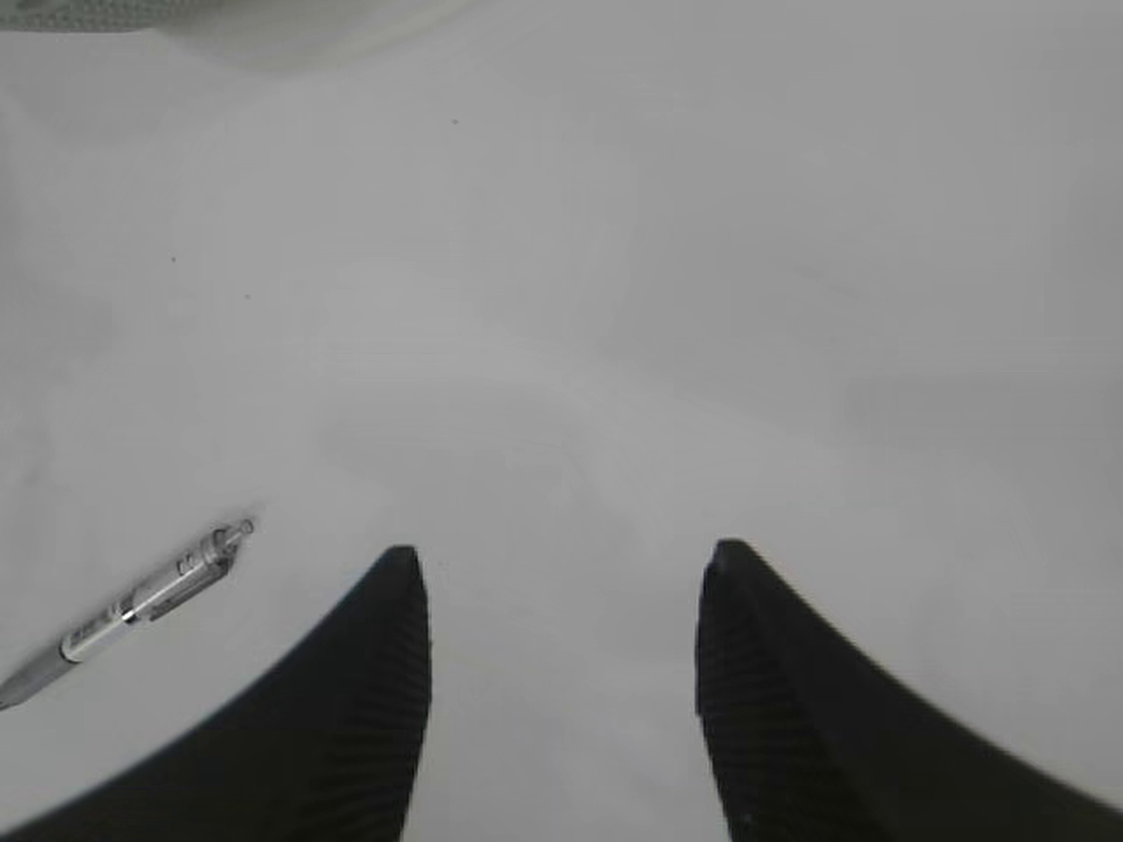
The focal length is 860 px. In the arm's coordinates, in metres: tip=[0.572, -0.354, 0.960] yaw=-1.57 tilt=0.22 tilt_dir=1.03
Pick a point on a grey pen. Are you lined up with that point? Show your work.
Grey pen: at (134, 611)
Going straight down, the gripper lands at: (646, 310)
Gap right in the image ≈ -0.188 m
Gap up in the image ≈ -0.120 m
Image right, in the arm's axes = (cos(yaw), sin(yaw)) = (cos(-1.57), sin(-1.57)) = (0.001, -1.000)
Image up, in the arm's axes = (-sin(yaw), cos(yaw)) = (1.000, 0.001)
Move = gap right × image right + gap up × image up = -0.188 × (0.001, -1.000) + (-0.120) × (1.000, 0.001) = (-0.120, 0.188) m
Goal = tip + move = (0.572, -0.354) + (-0.120, 0.188) = (0.452, -0.166) m
Distance to move = √((-0.120)² + 0.188²) = 0.223 m
Lined up (within 0.02 m)? 0.223 ≥ 0.02, so no
